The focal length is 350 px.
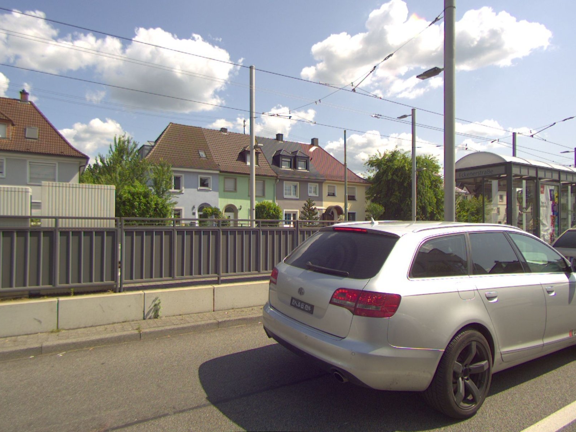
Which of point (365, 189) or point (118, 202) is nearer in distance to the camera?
point (118, 202)

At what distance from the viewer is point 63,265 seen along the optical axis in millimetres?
4270

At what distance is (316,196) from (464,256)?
35.5 meters

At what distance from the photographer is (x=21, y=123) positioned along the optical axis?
26.4m

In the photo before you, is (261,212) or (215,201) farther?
(215,201)

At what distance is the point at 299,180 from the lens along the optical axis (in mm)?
38035

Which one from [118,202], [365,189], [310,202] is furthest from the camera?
[365,189]

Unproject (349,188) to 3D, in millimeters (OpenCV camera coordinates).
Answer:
(7238, -3110, 42225)

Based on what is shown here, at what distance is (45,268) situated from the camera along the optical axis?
4151 mm

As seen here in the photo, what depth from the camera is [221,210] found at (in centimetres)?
3316

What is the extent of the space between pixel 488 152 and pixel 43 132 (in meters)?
29.9

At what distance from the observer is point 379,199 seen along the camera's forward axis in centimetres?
4216

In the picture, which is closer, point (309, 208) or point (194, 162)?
point (194, 162)

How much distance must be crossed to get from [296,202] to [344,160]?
6451 millimetres

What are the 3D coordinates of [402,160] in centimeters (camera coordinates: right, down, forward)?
(1295, -606, 4095)

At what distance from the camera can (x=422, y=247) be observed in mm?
4376

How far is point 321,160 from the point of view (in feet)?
139

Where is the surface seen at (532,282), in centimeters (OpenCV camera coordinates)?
(230, 61, 344)

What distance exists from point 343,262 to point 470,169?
9061mm

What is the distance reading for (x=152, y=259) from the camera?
193 inches

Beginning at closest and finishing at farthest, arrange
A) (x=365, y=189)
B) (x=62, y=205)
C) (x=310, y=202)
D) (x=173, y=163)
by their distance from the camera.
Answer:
(x=62, y=205) → (x=173, y=163) → (x=310, y=202) → (x=365, y=189)

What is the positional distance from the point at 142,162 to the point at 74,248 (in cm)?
2611

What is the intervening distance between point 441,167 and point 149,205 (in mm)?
20618
